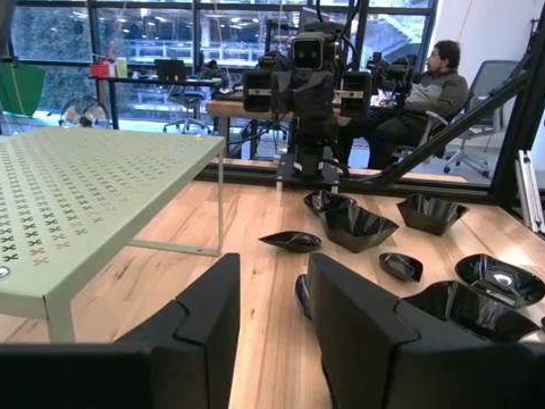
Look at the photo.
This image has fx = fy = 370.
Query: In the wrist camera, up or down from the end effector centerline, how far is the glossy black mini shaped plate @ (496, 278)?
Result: down 6.4 inches
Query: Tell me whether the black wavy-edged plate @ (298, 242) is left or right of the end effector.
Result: right
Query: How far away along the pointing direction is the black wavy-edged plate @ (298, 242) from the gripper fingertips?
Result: 13.8 inches
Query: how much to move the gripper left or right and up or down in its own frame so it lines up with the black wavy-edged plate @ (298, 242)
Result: right 2.4 inches, down 6.1 inches
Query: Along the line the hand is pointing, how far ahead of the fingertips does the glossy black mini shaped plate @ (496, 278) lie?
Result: 10.5 inches
